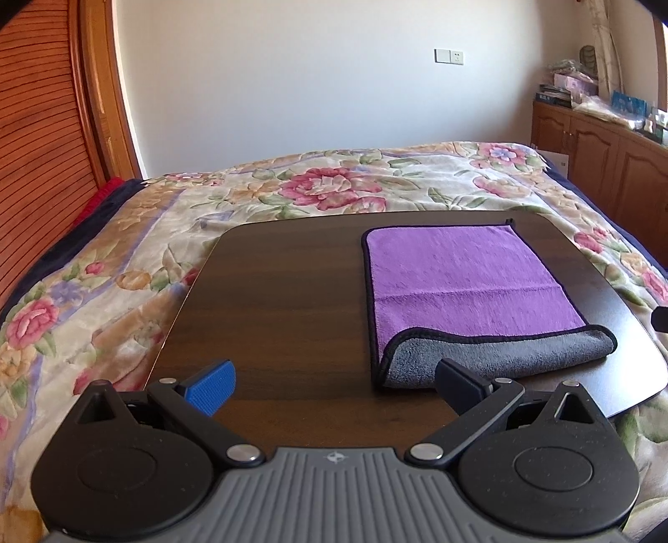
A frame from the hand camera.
(1) Guess how far the surface at (519,130) is from the lens. Roughly is fine.
Solution: 153 centimeters
(2) Determine whether the purple towel located at (463,271) is located at a distance greater than 20 centimeters from the camera. It may not be in the frame, in which case answer 'not visible'.
Solution: Yes
(3) Can you tell how far the dark wooden board located at (272,300) is from the camera? Roughly is fine. It may not be in the frame, in which case answer 'not visible'.
Solution: 40 centimeters
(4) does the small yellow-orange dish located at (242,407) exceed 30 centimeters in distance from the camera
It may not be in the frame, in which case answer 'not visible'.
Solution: not visible
(5) Estimate depth: the floral blanket located at (325,184). Roughly is fine. It may not be in the frame, in which case answer 'not visible'.
Solution: 79 centimeters
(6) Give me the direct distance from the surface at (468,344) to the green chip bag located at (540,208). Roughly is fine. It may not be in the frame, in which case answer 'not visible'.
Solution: not visible
